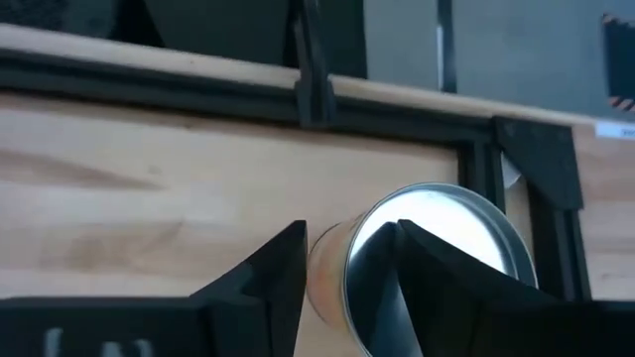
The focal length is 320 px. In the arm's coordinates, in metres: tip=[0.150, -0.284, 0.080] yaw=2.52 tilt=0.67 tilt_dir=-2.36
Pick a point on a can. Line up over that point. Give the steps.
Can: pixel (448, 209)
Spot straight below the gripper: (352, 234)
Error right in the picture: about 0.039 m
Error up in the picture: about 0.011 m
Picture right, in the arm's axes = (cos(yaw), sin(yaw)) = (cos(2.52), sin(2.52)) = (-0.813, 0.582)
Picture up, in the arm's axes = (-sin(yaw), cos(yaw)) = (-0.582, -0.813)
Move = error right * picture right + error up * picture up = 0.039 * (-0.813, 0.582) + 0.011 * (-0.582, -0.813) = (-0.038, 0.014) m
New position = tip + move = (0.150, -0.284) + (-0.038, 0.014) = (0.112, -0.270) m
Distance to move = sqrt((-0.038)^2 + 0.014^2) = 0.040 m
Lined up before moving (within 0.02 m)? 0.040 >= 0.02, so no
